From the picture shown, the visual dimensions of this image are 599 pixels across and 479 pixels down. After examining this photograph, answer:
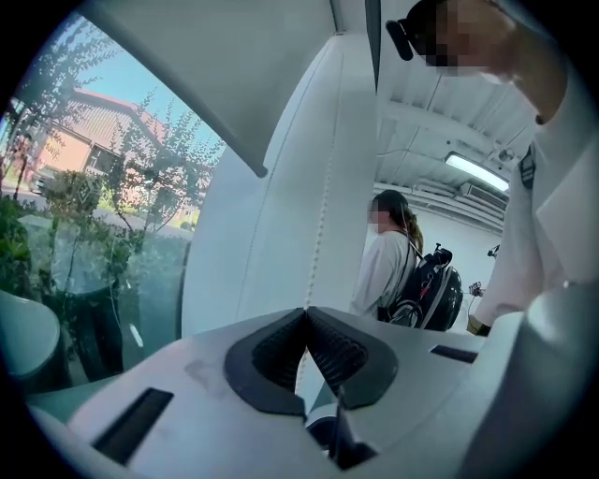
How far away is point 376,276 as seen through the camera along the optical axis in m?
0.482

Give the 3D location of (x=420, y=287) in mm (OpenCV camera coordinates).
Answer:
(426, 175, 399)

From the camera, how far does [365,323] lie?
0.069 m

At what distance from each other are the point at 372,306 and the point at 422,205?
271.7cm

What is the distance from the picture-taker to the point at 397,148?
1.566 m

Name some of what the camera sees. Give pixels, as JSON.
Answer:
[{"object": "bead chain", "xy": [321, 225]}]

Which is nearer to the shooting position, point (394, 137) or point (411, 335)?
point (411, 335)

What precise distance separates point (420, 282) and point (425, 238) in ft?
8.426

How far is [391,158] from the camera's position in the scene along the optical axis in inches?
71.03

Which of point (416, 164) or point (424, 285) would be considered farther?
point (416, 164)

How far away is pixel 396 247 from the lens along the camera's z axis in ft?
1.574

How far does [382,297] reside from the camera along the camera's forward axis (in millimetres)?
481

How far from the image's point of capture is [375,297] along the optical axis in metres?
0.481

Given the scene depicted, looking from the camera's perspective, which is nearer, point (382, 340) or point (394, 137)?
point (382, 340)

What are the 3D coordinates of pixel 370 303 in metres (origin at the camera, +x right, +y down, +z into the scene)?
(0.268, 0.253, 0.490)

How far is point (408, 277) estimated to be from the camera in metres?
0.462

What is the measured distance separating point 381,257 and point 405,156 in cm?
215.4

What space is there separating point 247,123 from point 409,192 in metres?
2.609
